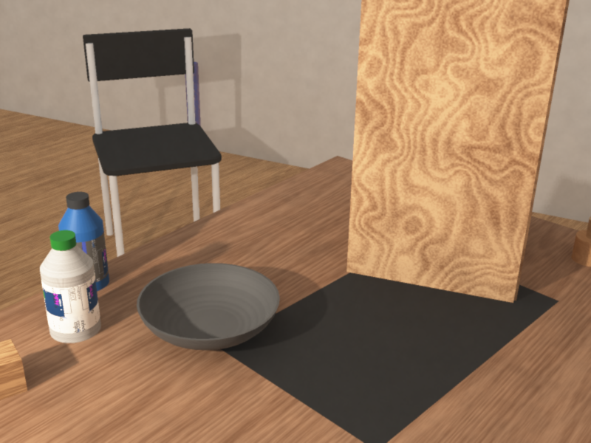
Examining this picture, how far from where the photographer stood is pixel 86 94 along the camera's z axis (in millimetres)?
4323

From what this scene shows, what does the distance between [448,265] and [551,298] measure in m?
0.155

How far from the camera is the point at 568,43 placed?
3098 mm

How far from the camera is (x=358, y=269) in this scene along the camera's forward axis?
1106 mm

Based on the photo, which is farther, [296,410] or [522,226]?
[522,226]

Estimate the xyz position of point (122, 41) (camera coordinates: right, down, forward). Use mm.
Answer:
(-668, -693, 2867)

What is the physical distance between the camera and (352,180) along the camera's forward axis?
104.7cm

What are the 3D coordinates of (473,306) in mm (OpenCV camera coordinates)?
(249, 118, 1036)

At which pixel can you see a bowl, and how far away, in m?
(208, 306), 1.017 m

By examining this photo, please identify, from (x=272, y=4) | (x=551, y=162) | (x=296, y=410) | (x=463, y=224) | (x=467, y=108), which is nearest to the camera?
(x=296, y=410)

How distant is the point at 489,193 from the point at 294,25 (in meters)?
2.769

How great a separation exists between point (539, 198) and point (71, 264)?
9.446 ft

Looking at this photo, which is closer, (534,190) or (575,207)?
(534,190)

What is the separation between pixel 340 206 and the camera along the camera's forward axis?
1.318m

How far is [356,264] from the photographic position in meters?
1.104

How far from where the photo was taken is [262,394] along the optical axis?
0.862 metres

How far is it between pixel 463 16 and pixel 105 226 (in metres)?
2.589

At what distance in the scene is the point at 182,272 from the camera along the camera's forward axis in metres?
1.028
